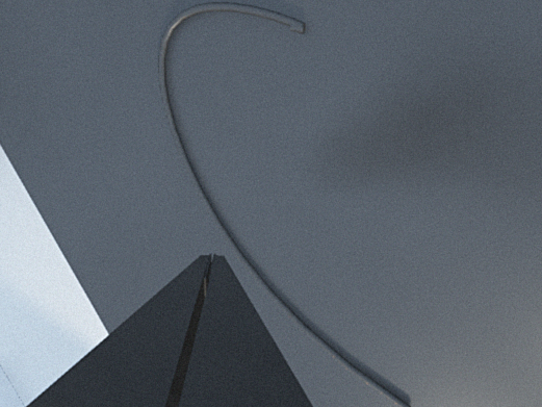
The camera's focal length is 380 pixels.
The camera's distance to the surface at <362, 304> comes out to 19 cm.
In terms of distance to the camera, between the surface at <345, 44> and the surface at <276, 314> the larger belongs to the surface at <276, 314>.
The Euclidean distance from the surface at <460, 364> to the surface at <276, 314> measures 9 cm.
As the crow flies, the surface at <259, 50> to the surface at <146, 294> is 17 cm.
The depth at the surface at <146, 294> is 25 cm.
